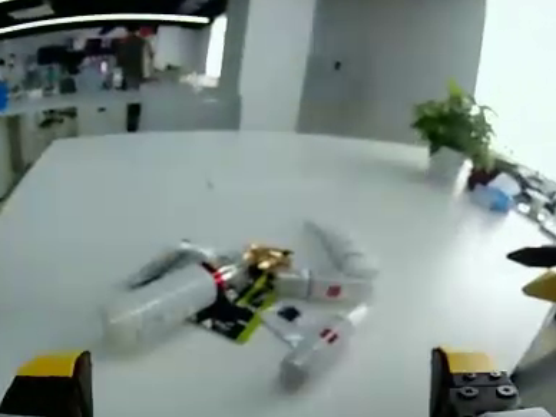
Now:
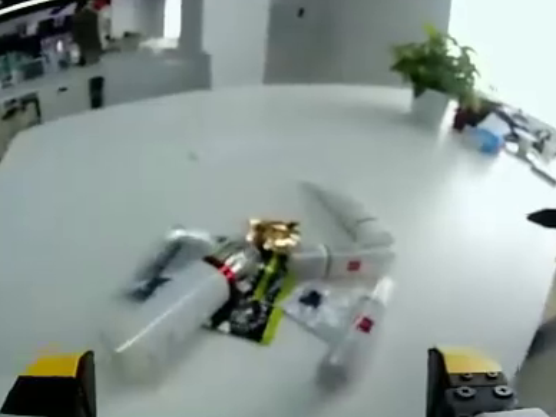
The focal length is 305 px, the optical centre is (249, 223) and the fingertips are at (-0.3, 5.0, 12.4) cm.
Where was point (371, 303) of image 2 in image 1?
[344, 323]
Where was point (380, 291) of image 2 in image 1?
[355, 314]
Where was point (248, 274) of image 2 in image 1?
[237, 285]
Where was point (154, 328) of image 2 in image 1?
[145, 311]
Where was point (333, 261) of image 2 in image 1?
[314, 284]
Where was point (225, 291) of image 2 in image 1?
[213, 293]
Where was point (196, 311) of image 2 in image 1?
[184, 304]
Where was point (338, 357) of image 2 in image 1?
[303, 361]
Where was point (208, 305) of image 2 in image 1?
[196, 302]
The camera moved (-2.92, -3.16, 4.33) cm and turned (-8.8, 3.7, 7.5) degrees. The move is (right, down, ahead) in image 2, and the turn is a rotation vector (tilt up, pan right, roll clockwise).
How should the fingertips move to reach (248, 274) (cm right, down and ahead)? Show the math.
In image 1: (237, 285)
Lens distortion: small
Corrected for the turn = (237, 285) rotated by (8.8, -3.7, -7.5) degrees = (223, 240)
Disparity in y = 240 - 274 = -34 px
Pixels from centre = 240 - 223 = 17 px
Depth = (focal length * move down - pixels from centre * move ahead) / disparity = (305 * (-3.16) - 17 * 4.33) / (-34) = (-963.8 - 73.61) / (-34) = -1037.41 / (-34) = 30.5 cm
Right of the camera = (x - centre x) * depth / focal length = (248 - 249) * 30.5 / 305 = -0.1 cm
Down from the camera = (y - centre y) * depth / focal length = (274 - 223) * 30.5 / 305 = 5.1 cm
From the fingertips = (right, down, depth) - fingertips = (-0.1, 5.1, 30.5) - (-0.3, 5.0, 12.4) = (0.2, 0.1, 18.1) cm
Between the fingers? no
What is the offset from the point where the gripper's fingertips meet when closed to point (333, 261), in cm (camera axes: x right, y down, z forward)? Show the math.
In image 1: (314, 284)
Lens distortion: small
Corrected for the turn = (314, 284) rotated by (8.8, -3.7, -7.5) degrees = (297, 229)
Disparity in x = 297 - 333 = -36 px
Pixels from centre = 297 - 249 = 48 px
Depth = (focal length * move right - pixels from centre * move ahead) / disparity = (305 * (-2.92) - 48 * 4.33) / (-36) = (-890.6 - 207.84) / (-36) = -1098.44 / (-36) = 30.5 cm
Right of the camera ~ 8.6 cm
Down from the camera ~ 3.9 cm
From the fingertips = (right, down, depth) - fingertips = (8.6, 3.9, 30.5) - (-0.3, 5.0, 12.4) = (8.9, -1.1, 18.1) cm
Between the fingers? no
